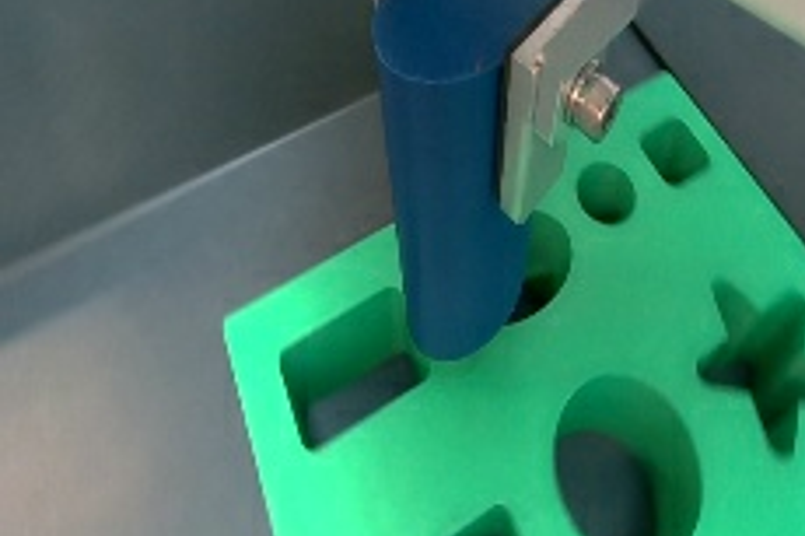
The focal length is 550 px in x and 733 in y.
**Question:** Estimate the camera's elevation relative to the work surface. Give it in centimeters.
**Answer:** 24.8

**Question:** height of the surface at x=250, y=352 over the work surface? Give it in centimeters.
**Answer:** 4.9

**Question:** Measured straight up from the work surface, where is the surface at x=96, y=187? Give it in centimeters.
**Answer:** 1.8

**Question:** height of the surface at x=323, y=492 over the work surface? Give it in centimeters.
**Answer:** 4.9

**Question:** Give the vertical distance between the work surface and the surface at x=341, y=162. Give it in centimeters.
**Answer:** 0.0

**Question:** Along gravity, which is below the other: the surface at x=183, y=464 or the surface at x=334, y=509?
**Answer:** surface at x=183, y=464

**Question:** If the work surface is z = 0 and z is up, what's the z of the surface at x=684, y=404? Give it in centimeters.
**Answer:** 4.8

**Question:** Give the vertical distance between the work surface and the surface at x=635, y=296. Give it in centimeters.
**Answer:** 4.8

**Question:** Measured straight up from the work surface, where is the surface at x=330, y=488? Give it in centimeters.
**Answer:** 4.9

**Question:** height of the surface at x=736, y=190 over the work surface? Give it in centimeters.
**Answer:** 4.8

